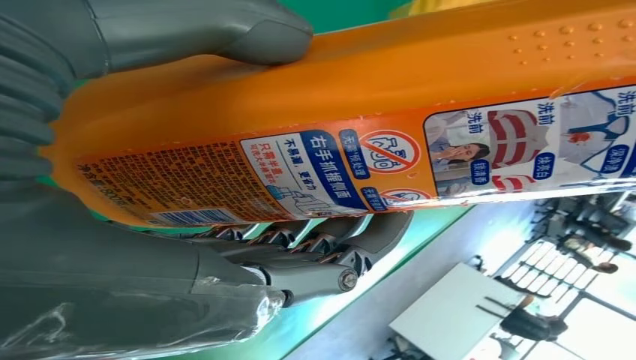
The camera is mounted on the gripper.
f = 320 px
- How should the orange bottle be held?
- Grip it firmly around its sides and keep it steady so it doesn't slip.
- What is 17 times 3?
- 51
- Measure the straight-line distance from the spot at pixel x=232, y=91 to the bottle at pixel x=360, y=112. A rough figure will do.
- 43 millimeters
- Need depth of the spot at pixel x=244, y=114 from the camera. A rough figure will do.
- 108 millimeters
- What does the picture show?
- It shows a dark grey robotic hand with an orange labelled bottle, in a bright room with people in the background.
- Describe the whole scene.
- A dark grey robotic hand is close to the camera, next to a large orange plastic bottle with a printed label in Chinese. Behind it are a green surface and a bright room with a white table, some people and large windows. The view is tilted sideways.
